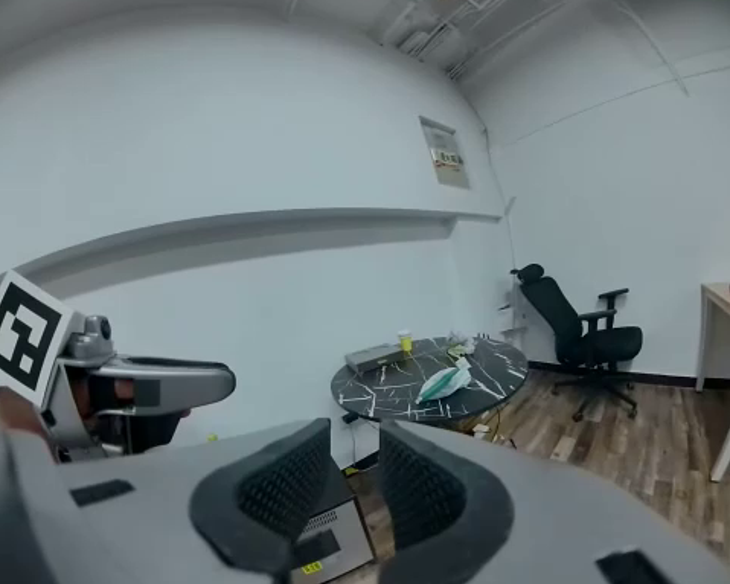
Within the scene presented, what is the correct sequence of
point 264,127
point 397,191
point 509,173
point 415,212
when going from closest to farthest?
point 264,127
point 397,191
point 415,212
point 509,173

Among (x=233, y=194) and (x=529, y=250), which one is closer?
(x=233, y=194)

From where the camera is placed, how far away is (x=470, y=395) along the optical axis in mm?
606

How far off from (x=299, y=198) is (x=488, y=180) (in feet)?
5.664

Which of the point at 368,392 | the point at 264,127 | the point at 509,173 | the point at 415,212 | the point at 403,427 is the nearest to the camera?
the point at 403,427

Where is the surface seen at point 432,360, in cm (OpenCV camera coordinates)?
(29.3, 29.5, 95.3)

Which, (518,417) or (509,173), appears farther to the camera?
(509,173)

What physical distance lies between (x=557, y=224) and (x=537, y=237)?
19.8cm

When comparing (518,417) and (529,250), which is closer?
(518,417)

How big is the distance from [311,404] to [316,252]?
0.769 metres

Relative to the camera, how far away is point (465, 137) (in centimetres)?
174.1

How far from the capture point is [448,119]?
5.416 feet

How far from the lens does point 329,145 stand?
106.6 cm

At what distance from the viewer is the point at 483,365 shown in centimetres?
78.4

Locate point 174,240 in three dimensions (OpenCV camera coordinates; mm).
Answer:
(-808, -237, 809)

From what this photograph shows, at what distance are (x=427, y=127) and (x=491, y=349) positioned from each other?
1.639 meters

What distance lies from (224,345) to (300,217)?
0.683 meters

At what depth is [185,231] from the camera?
0.816 meters

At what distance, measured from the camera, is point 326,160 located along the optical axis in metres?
1.048

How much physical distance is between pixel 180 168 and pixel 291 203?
0.489 m

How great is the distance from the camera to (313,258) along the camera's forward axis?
1.134 m

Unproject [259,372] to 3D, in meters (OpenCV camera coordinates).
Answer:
(-0.476, 0.361, 0.944)

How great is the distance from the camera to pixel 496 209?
1.830m
